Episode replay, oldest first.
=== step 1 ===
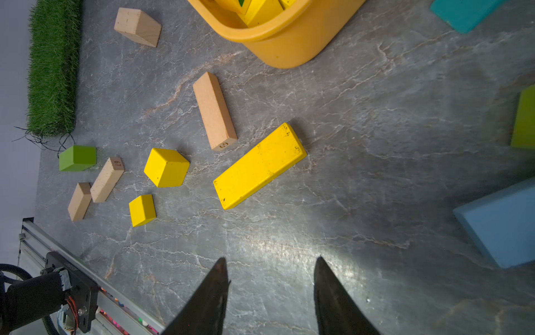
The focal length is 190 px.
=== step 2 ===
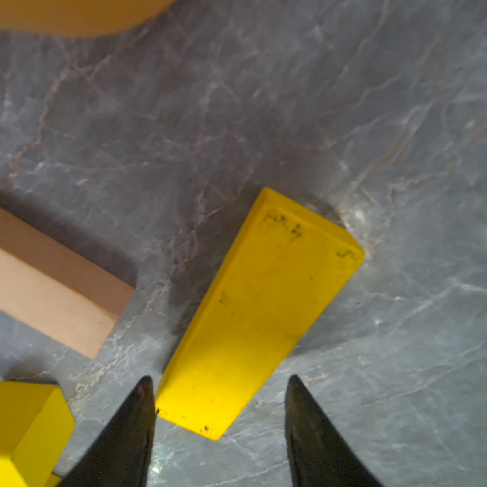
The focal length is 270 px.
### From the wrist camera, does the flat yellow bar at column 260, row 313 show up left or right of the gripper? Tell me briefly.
Right.

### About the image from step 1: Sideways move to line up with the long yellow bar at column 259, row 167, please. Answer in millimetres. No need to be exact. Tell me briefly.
Looks like 9 mm left.

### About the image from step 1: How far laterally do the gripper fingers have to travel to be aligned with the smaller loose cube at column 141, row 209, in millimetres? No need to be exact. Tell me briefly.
161 mm left.

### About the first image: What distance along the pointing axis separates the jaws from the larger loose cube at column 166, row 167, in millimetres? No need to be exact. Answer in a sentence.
The larger loose cube at column 166, row 167 is 111 mm ahead.

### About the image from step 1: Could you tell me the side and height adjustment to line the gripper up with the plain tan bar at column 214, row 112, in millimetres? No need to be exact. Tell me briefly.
57 mm left and 46 mm up, roughly.

